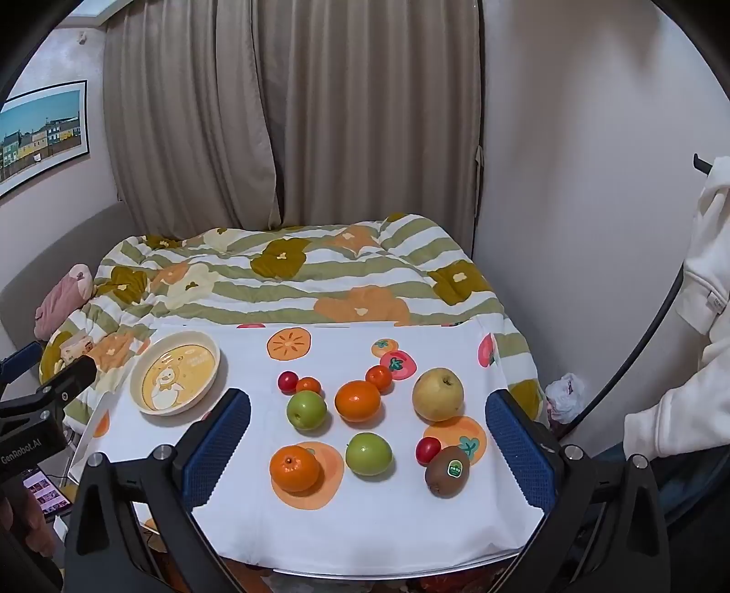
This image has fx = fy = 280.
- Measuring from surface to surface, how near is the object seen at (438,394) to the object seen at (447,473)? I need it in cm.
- 5 centimetres
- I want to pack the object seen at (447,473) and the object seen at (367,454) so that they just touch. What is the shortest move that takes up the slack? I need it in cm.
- 4 centimetres
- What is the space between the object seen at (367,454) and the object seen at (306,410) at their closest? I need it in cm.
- 6 centimetres
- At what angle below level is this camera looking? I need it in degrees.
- 34 deg
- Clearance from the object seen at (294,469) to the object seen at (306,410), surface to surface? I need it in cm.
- 4 centimetres
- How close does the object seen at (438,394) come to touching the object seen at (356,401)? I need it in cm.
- 4 centimetres
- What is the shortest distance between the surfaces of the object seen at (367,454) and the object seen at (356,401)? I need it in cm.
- 4 centimetres
